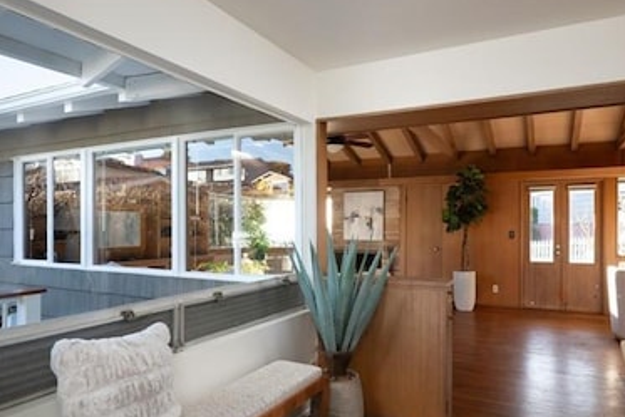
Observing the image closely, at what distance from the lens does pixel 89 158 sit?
13.9ft

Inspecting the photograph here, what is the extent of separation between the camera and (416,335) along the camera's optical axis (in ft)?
9.21

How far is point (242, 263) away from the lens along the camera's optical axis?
3.47 metres

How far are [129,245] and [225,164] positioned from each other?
1264 mm

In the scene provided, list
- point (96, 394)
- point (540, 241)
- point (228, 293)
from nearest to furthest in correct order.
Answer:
point (96, 394)
point (228, 293)
point (540, 241)

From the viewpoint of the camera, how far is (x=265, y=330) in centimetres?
268

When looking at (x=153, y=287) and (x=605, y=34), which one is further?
(x=153, y=287)

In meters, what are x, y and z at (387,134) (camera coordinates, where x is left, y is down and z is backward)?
(-1.28, -1.21, -6.98)

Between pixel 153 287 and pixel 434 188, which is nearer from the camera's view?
pixel 153 287

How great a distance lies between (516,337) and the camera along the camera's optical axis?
4.87 meters

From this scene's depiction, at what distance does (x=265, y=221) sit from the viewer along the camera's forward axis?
3.43 meters

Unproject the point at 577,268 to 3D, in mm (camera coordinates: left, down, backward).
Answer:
(-4123, 949, -6241)

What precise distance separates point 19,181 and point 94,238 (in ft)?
2.51

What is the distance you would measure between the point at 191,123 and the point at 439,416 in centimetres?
305

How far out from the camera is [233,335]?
2.43m

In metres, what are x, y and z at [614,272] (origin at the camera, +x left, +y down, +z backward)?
(-3.67, 0.78, -4.85)

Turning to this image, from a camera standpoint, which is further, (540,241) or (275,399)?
(540,241)

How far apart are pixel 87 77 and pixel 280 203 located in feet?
5.31

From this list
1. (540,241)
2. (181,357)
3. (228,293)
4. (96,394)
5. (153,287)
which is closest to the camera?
(96,394)

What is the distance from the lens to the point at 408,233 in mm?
7480

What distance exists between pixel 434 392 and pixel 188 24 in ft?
8.64

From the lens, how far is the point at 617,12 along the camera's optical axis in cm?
223

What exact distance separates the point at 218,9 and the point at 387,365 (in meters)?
2.47
